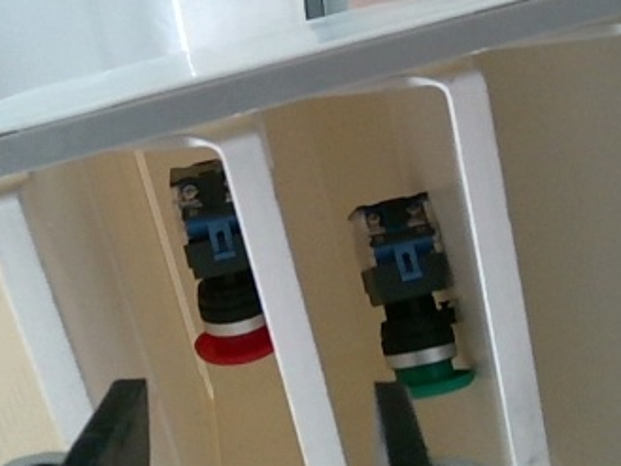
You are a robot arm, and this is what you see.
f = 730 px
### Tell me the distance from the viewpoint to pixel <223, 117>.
Roughly 19.0 centimeters

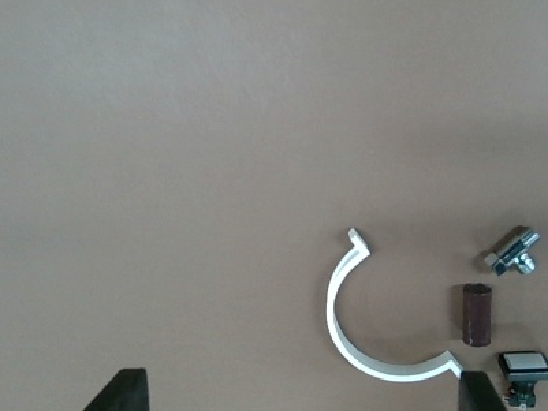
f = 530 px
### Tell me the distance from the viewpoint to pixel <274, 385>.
Roughly 60.1 centimeters

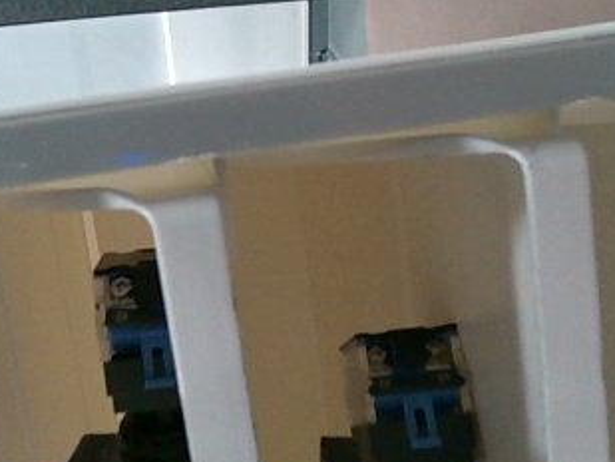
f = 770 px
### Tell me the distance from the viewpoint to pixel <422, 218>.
Roughly 22.3 centimeters

